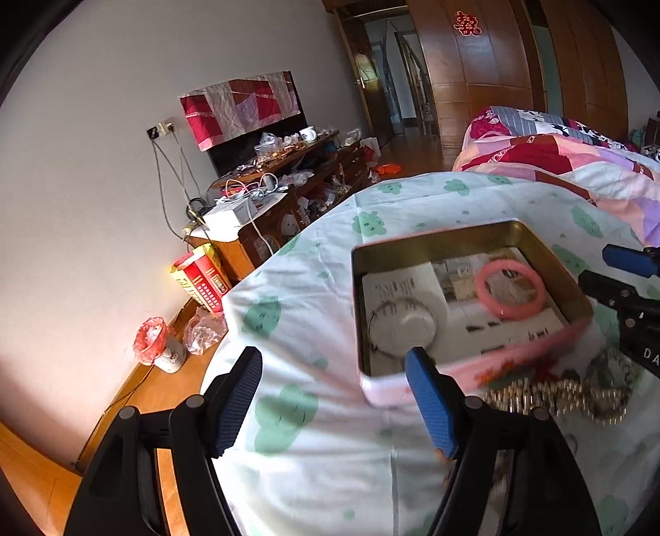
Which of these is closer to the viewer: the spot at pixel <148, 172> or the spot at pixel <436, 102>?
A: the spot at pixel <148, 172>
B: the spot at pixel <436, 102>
A
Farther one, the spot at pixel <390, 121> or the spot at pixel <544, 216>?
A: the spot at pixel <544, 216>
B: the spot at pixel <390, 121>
B
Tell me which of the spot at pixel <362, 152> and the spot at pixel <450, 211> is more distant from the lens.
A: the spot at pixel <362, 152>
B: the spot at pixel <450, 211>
A
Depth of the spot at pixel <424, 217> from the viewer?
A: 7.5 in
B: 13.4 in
B
